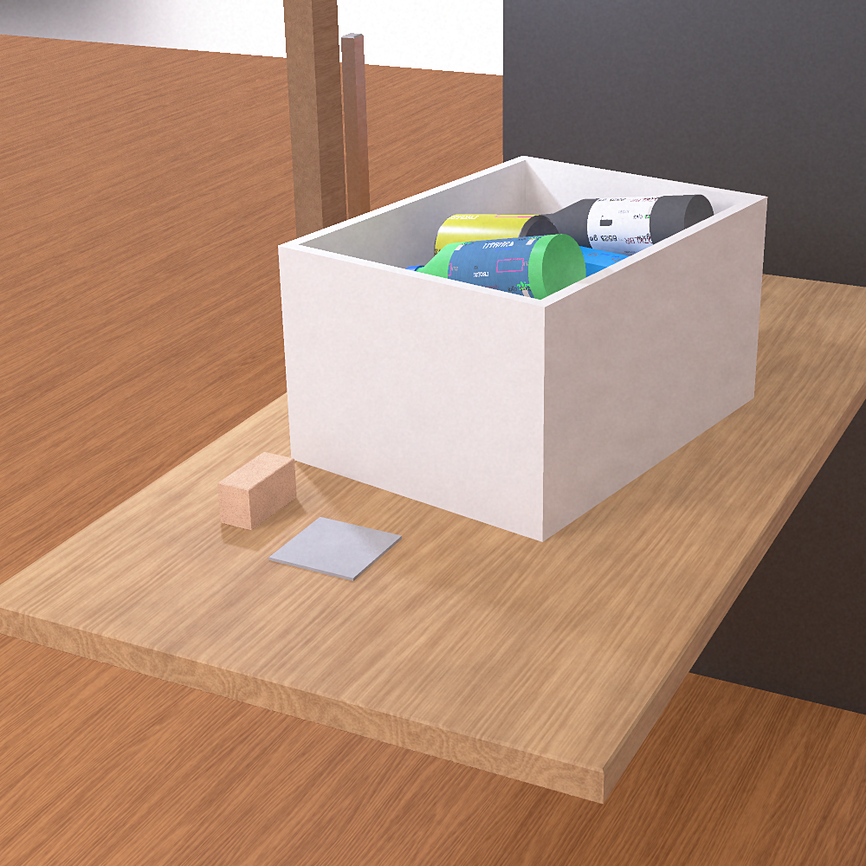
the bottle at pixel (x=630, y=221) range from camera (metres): 1.61
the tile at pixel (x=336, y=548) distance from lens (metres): 1.40
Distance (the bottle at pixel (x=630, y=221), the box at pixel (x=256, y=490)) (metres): 0.48
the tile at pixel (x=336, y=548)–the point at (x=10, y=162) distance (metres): 4.13
